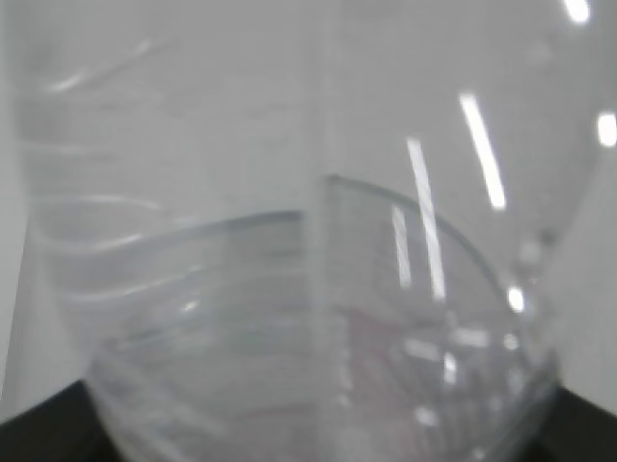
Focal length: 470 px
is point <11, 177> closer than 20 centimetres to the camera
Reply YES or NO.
NO.

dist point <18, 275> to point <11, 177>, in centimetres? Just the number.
9.2

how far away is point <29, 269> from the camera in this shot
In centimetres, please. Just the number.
44.2

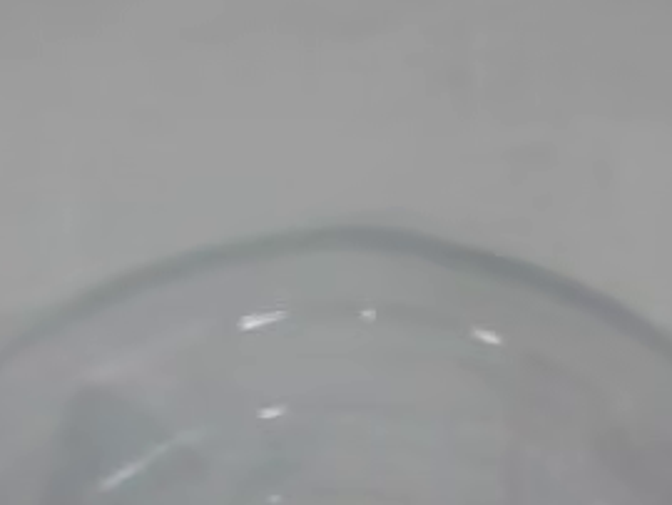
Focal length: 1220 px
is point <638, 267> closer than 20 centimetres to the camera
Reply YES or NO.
NO.

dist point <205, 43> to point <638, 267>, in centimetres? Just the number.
16.7

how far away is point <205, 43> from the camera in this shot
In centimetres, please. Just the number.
40.2

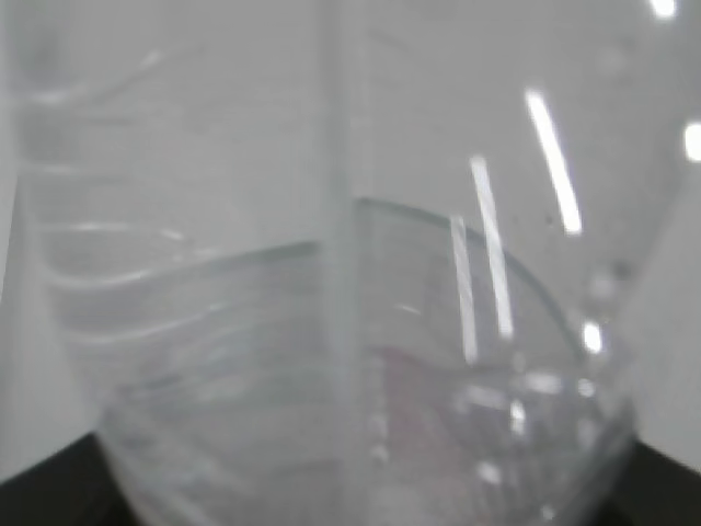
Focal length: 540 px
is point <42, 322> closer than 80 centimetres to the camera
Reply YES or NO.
YES.

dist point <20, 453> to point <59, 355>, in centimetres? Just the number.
7.6

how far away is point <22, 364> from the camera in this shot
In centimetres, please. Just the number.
43.1

